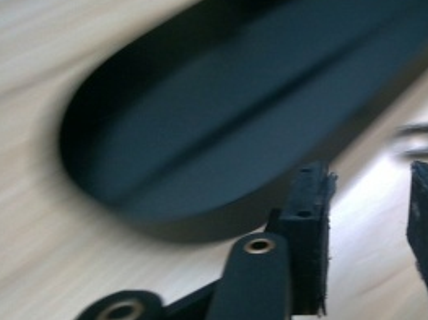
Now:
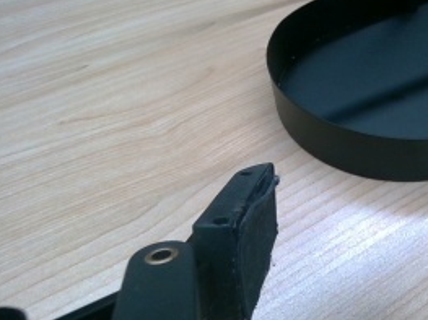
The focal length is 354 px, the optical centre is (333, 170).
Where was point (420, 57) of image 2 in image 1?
[241, 89]
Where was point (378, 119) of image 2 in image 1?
[192, 174]
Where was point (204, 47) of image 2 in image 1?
[13, 121]
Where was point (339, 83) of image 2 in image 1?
[155, 139]
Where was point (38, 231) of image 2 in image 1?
out of view
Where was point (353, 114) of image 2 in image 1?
[168, 174]
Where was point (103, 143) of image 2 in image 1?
out of view
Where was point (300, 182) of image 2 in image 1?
[109, 268]
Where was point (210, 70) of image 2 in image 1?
[19, 149]
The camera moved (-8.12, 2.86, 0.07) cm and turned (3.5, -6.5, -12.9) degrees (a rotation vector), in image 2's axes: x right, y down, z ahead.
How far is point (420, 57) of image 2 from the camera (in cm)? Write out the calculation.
Same point in image 1: (241, 89)
Lens distortion: small
With the camera's turn undone = (241, 89) rotated by (-3.5, 6.5, 12.9) degrees = (301, 99)
Disparity in x = 301 − 420 = -119 px
Pixels from centre = 301 − 333 = -32 px
Depth = (focal length × move right − pixels from centre × move ahead) / disparity = (354 × (-8.12) − (-32) × 0.07) / (-119) = (-2874.48 − (-2.24)) / (-119) = -2872.24 / (-119) = 24.1 cm
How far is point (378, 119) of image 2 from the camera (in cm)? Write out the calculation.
Same point in image 1: (192, 174)
Lens distortion: small
With the camera's turn undone = (192, 174) rotated by (-3.5, 6.5, 12.9) degrees = (237, 169)
Disparity in x = 237 − 378 = -141 px
Pixels from centre = 237 − 333 = -96 px
Depth = (focal length × move right − pixels from centre × move ahead) / disparity = (354 × (-8.12) − (-96) × 0.07) / (-141) = (-2874.48 − (-6.72)) / (-141) = -2867.76 / (-141) = 20.3 cm
